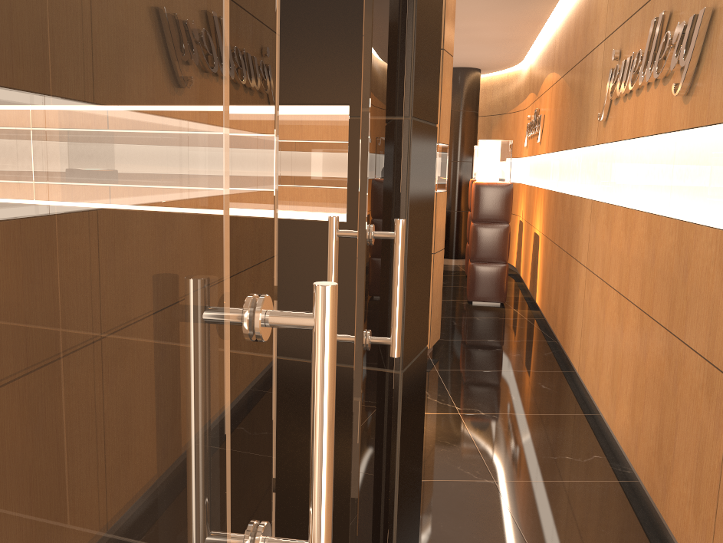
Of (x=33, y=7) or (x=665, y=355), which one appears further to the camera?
(x=665, y=355)

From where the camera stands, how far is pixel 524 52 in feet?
31.7

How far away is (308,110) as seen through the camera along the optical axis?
2376 mm

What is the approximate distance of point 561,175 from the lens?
6645 mm

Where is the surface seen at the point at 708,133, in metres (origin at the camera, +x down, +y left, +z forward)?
(-0.56, -1.42, 2.78)

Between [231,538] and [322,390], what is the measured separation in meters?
0.16

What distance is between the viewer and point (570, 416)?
4637 mm

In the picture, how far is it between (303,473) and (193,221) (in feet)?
7.33

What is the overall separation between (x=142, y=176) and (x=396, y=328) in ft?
3.84

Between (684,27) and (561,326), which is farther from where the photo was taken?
(561,326)

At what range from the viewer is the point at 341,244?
2401 millimetres

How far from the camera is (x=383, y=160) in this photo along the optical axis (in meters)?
1.73

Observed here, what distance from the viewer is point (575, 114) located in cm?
599

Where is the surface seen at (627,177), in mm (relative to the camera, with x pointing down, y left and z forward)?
(-563, -1594, 4060)

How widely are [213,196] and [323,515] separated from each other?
0.35m

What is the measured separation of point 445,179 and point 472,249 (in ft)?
8.13

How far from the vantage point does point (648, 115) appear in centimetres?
366

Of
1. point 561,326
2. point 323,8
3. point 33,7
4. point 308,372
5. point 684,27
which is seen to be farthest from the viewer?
point 561,326

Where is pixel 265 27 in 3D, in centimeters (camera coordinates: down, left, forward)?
(-23, 9, 65)

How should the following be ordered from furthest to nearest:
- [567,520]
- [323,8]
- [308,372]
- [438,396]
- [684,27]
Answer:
1. [438,396]
2. [567,520]
3. [684,27]
4. [308,372]
5. [323,8]

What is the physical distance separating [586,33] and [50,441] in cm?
603

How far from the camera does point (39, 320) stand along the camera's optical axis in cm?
31

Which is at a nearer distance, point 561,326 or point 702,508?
point 702,508
